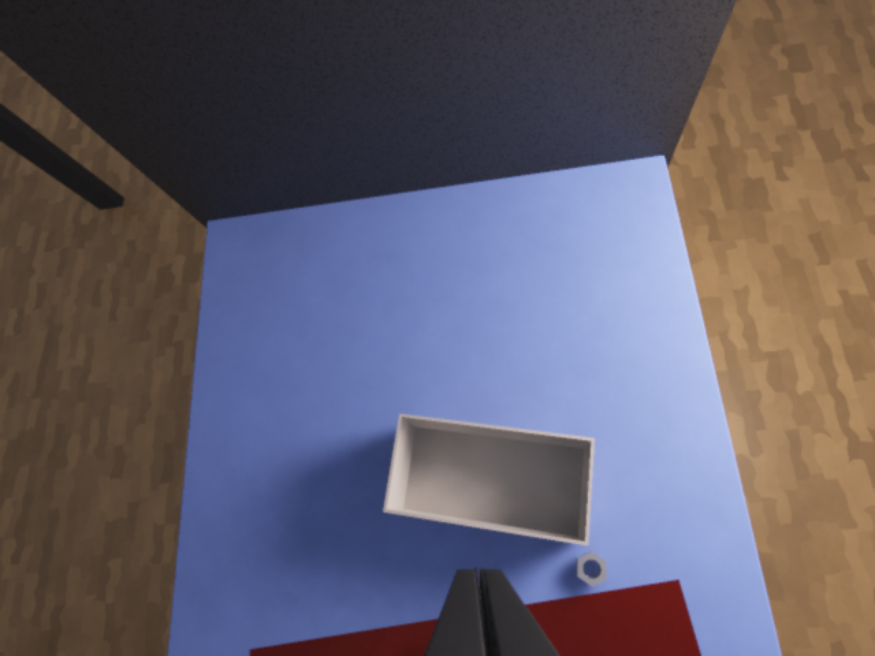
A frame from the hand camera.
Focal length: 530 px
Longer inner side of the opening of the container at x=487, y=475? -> approximately 17 cm
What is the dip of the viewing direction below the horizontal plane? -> approximately 69°
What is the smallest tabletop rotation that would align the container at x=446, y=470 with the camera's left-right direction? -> approximately 8°
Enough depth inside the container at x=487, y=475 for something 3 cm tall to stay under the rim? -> yes
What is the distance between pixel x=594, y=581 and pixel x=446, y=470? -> approximately 17 cm
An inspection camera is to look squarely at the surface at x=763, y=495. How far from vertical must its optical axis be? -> approximately 0°
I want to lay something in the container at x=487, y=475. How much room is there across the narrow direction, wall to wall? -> approximately 8 cm
